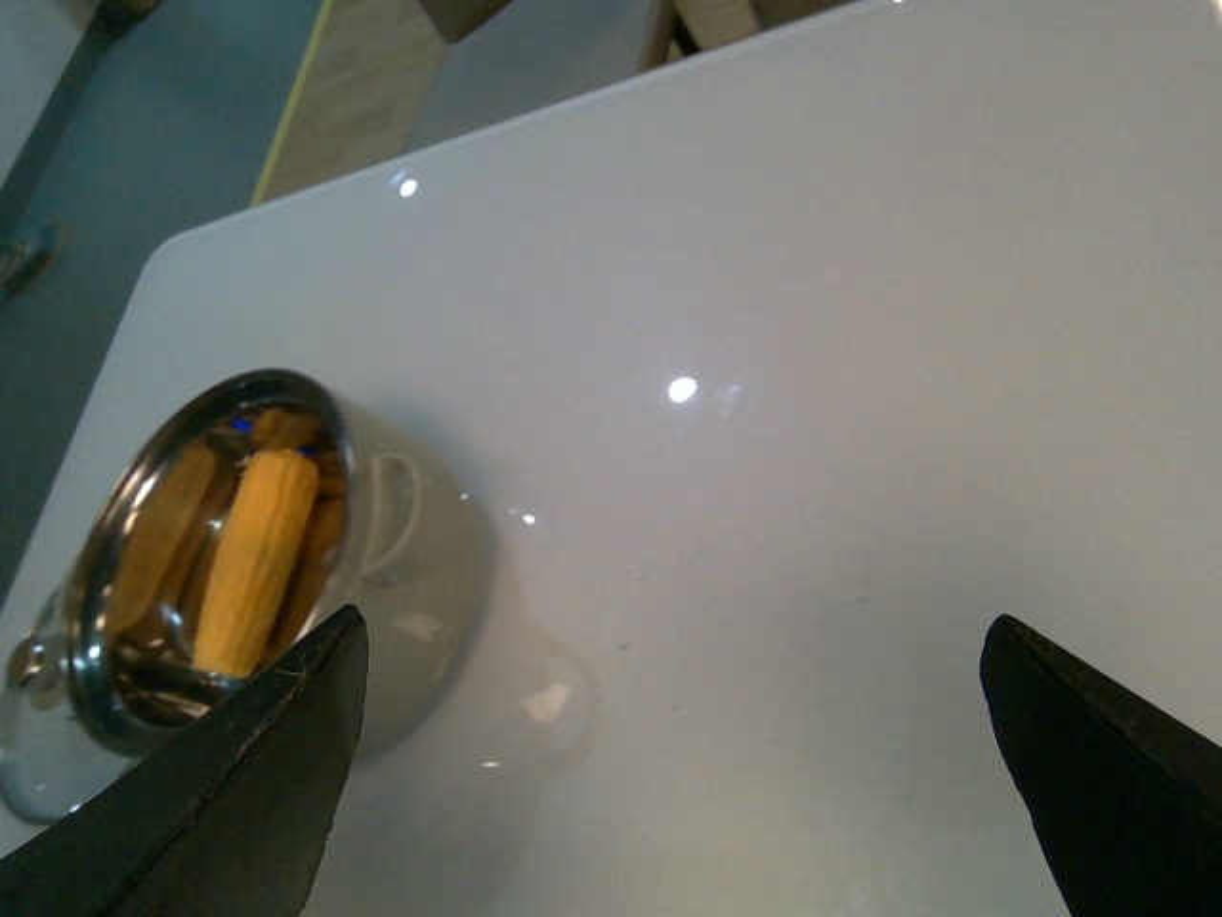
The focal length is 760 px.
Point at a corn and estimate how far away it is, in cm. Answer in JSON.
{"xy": [260, 539], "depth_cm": 49.3}
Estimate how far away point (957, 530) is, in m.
0.403
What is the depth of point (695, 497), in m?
0.476
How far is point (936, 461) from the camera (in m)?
0.424
